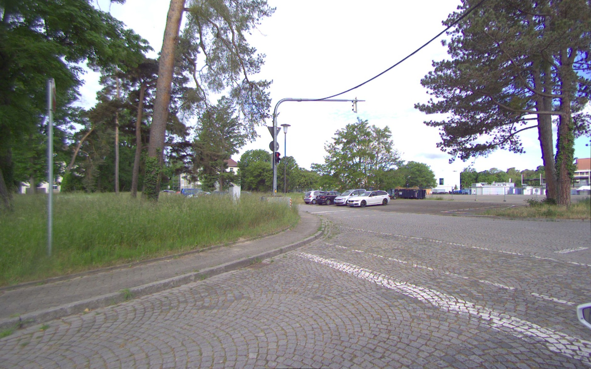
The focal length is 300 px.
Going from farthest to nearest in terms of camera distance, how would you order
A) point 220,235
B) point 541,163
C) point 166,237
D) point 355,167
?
1. point 355,167
2. point 541,163
3. point 220,235
4. point 166,237

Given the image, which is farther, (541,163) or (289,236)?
(541,163)

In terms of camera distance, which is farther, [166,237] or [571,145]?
[571,145]

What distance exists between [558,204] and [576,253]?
15.2m

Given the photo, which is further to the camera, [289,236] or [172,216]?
[289,236]

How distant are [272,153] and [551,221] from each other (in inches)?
528

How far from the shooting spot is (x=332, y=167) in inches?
1535

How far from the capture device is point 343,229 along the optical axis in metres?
12.0

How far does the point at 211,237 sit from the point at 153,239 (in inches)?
55.7

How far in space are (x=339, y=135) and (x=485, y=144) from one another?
17.8 meters

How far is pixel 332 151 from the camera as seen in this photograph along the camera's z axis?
3928 centimetres

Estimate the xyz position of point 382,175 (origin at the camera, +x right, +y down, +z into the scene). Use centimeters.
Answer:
(1146, -150, 4087)

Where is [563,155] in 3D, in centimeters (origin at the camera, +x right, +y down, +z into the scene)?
(1664, -188, 1899)

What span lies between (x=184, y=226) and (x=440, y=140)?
2297 cm

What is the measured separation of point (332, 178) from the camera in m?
37.9

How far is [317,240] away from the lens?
9.54 metres

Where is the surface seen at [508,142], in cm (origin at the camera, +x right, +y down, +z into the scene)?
(1819, -366, 2613)

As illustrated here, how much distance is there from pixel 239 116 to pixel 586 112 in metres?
26.0

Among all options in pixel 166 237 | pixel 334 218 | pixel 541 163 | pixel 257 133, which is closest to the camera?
pixel 166 237

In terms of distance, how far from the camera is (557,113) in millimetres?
18942

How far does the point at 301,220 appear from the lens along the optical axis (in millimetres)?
13919

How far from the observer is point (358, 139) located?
38081mm

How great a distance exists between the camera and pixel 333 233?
10993mm
